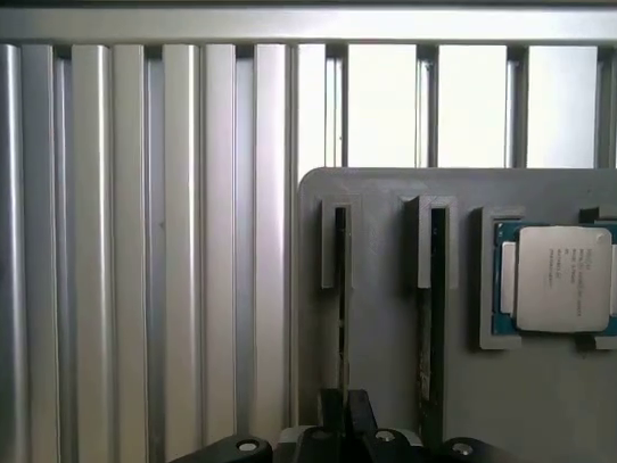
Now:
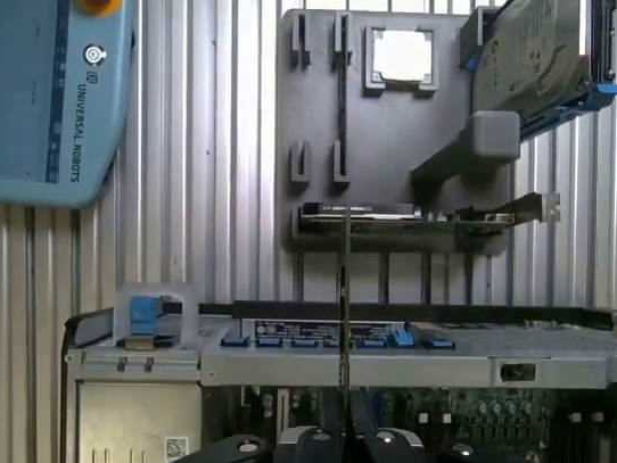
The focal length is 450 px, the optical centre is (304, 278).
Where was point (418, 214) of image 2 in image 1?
out of view
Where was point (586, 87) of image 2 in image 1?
out of view
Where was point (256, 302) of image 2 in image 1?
out of view
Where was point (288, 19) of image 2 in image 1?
[311, 194]
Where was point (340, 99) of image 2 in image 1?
[423, 363]
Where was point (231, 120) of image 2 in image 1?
[199, 393]
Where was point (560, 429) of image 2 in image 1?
out of view
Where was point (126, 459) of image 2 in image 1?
out of view
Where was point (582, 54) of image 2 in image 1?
out of view
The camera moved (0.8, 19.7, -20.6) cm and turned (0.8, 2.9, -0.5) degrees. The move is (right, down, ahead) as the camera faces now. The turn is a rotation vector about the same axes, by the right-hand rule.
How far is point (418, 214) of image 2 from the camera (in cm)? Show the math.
In image 1: out of view, so can't triangulate
Depth by eye ≈ 33.1 cm
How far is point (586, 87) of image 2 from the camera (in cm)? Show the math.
In image 1: out of view, so can't triangulate
Depth by eye ≈ 26.1 cm
